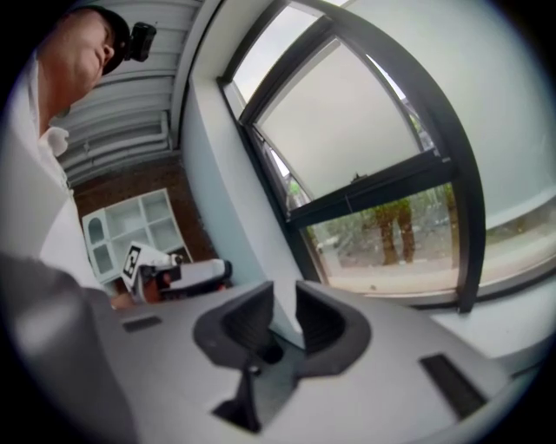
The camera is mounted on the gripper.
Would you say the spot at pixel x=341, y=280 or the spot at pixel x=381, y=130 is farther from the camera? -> spot at pixel x=341, y=280
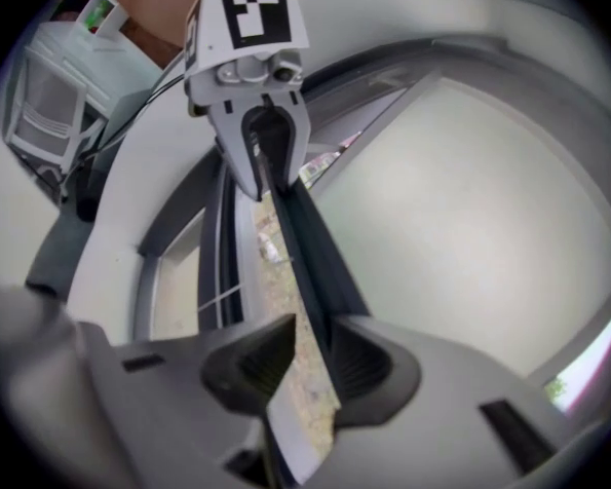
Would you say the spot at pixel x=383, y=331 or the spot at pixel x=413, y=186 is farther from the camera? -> spot at pixel x=413, y=186
